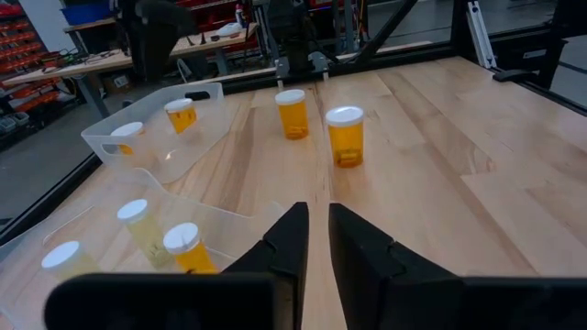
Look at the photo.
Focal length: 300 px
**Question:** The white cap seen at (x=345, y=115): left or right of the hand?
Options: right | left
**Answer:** right

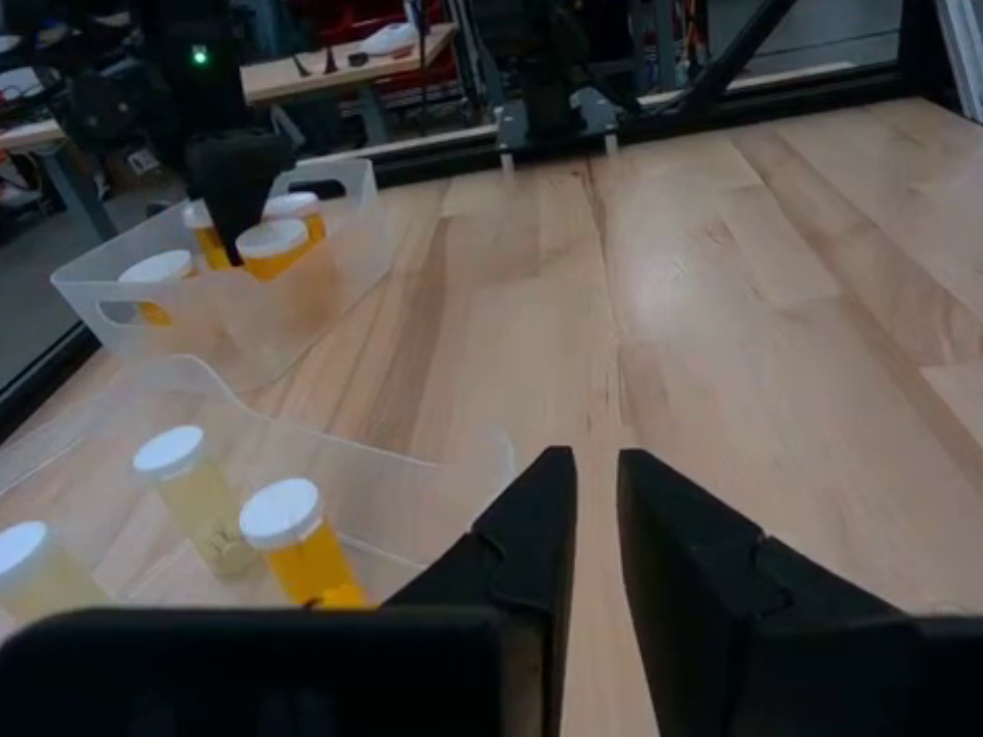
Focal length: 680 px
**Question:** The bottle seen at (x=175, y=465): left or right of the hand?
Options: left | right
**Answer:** left

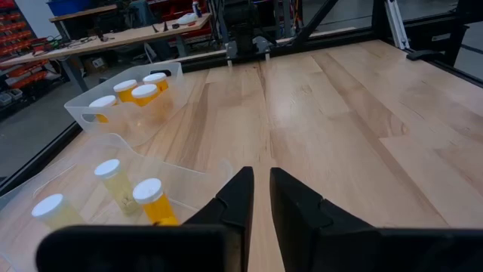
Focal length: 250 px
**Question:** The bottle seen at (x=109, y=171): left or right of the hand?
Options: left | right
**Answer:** left

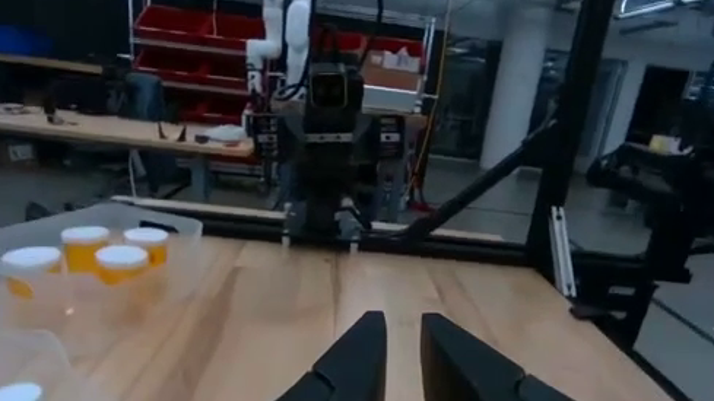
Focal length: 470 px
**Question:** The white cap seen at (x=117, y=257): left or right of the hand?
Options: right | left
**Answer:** left

